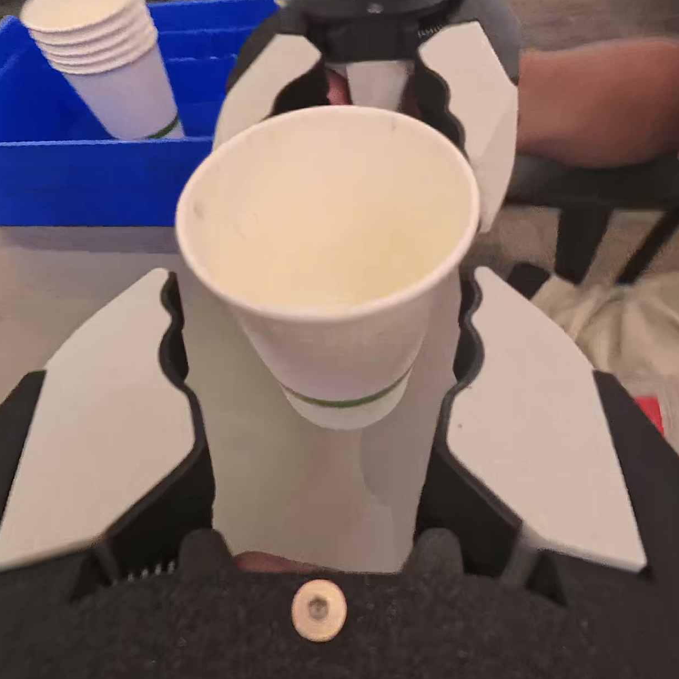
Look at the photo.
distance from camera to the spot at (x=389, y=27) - 174mm
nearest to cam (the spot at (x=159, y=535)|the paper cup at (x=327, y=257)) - the spot at (x=159, y=535)
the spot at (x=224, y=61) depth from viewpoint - 441mm
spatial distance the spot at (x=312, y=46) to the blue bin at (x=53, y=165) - 259mm
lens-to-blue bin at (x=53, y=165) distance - 325mm
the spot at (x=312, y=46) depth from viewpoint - 173mm
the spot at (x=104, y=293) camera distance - 366mm
